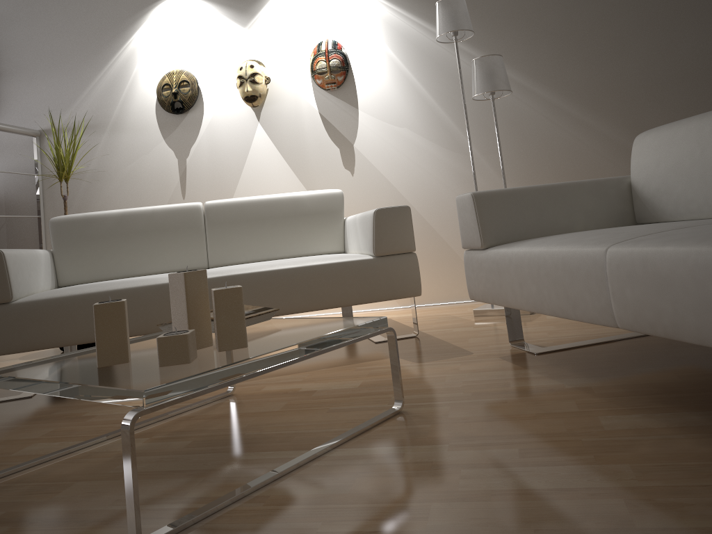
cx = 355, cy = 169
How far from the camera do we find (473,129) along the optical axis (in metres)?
3.73

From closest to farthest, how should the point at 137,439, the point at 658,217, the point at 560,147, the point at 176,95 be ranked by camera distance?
the point at 137,439
the point at 658,217
the point at 560,147
the point at 176,95

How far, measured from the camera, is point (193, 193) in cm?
412

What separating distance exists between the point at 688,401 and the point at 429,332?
144 cm

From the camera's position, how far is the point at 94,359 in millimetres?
1452

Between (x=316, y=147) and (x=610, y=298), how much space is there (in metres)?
2.72

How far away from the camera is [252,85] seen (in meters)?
3.96

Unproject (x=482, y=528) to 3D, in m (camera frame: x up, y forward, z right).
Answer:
(-0.56, 0.94, 0.20)

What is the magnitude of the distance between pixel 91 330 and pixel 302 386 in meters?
0.87

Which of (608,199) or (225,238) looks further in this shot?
(225,238)

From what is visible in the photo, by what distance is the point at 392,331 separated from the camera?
1625 millimetres

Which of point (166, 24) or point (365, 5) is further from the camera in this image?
point (166, 24)

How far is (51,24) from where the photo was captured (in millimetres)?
4482

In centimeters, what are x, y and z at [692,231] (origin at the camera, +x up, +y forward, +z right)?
(-13, 132, 73)

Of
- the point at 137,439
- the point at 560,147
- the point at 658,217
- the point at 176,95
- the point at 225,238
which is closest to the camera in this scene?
the point at 137,439

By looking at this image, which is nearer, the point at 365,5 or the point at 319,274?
the point at 319,274

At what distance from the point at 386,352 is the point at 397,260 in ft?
1.24

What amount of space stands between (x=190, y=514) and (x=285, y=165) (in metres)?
2.97

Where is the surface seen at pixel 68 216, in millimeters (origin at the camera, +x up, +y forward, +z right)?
(-230, 2978, -1406)

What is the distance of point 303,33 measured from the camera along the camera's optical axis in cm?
403

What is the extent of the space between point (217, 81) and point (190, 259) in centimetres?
156

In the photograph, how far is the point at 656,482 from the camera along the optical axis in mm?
1027

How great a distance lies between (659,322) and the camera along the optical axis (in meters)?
1.25
